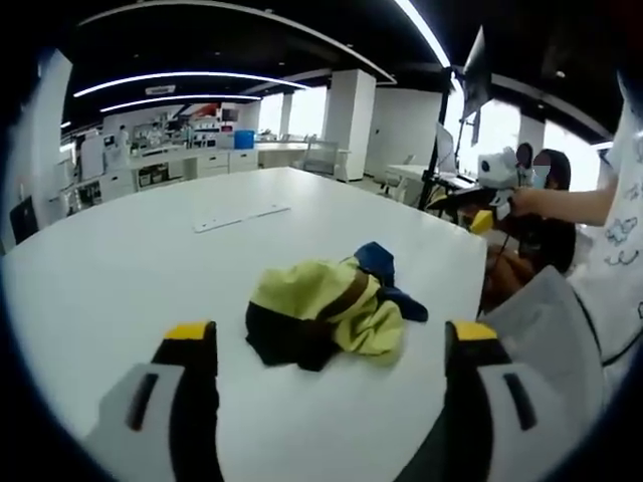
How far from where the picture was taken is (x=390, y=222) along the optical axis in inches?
25.39

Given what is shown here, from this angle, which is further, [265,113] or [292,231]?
[265,113]

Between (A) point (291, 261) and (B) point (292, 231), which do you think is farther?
(B) point (292, 231)

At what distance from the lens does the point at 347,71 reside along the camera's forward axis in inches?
139.60

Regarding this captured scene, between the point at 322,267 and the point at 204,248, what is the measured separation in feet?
0.947

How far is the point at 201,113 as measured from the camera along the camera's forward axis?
187.93 inches

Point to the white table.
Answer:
(121,261)

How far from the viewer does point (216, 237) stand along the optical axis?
1.455 feet

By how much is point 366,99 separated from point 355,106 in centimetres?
43.5

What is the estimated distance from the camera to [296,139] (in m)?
5.114

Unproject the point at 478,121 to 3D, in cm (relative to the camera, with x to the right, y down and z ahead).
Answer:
(116.5, -88.8, 116.2)

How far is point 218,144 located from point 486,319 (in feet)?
10.823

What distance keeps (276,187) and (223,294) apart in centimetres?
62.4

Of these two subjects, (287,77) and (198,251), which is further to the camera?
(287,77)

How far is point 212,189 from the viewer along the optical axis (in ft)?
2.484

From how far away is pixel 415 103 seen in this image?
3.983 m

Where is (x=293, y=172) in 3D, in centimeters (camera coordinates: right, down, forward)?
(-20.3, -35.9, 116.6)

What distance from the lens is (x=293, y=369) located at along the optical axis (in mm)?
209
